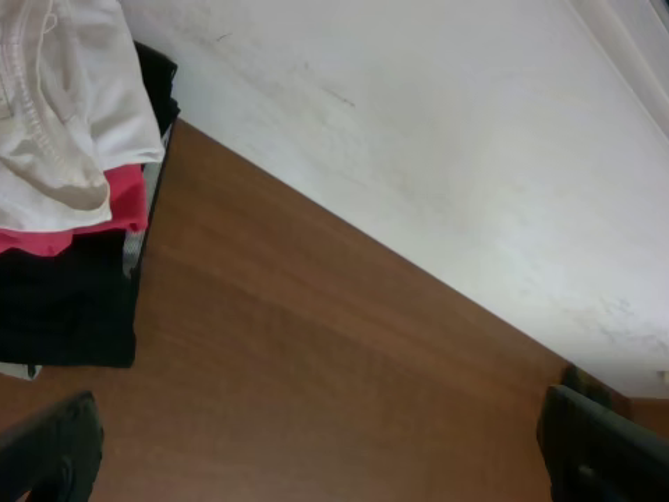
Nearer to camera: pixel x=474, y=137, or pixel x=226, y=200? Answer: Closer: pixel x=474, y=137
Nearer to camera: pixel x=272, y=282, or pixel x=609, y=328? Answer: Closer: pixel x=272, y=282
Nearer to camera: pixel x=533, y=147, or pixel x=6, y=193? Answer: Closer: pixel x=6, y=193
